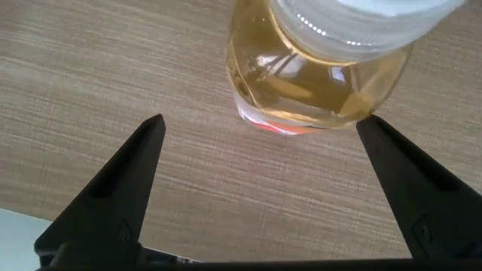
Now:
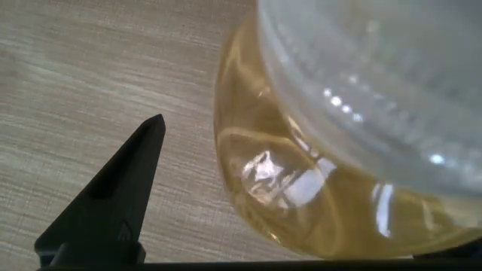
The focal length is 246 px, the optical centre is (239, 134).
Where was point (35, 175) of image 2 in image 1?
[55, 90]
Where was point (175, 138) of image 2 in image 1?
[173, 56]
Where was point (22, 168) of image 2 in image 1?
[43, 85]
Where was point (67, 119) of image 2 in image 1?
[76, 42]
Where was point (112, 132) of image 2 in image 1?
[117, 52]
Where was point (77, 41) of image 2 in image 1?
out of view
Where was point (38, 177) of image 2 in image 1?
[58, 92]
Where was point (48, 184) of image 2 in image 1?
[67, 97]
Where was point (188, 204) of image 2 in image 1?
[186, 110]
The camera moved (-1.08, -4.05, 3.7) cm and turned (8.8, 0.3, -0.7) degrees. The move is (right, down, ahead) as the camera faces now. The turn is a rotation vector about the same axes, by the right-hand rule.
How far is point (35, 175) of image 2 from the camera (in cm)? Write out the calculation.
Same point in image 1: (55, 90)
Lens distortion: small
Corrected for the turn = (55, 90) rotated by (-8.8, -0.3, 0.7) degrees = (56, 126)
Disparity in y = 126 - 175 = -49 px
Pixels from centre = 126 - 134 = -8 px
Depth = (focal length * move down - pixels from centre * move ahead) / disparity = (246 * (-4.05) - (-8) * 3.7) / (-49) = (-996.3 - (-29.6)) / (-49) = -966.7 / (-49) = 19.7 cm
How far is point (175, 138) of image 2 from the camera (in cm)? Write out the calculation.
Same point in image 1: (173, 56)
Lens distortion: small
Corrected for the turn = (173, 56) rotated by (-8.8, -0.3, 0.7) degrees = (175, 95)
Disparity in y = 95 - 138 = -43 px
Pixels from centre = 95 - 134 = -39 px
Depth = (focal length * move down - pixels from centre * move ahead) / disparity = (246 * (-4.05) - (-39) * 3.7) / (-43) = (-996.3 - (-144.3)) / (-43) = -852 / (-43) = 19.8 cm
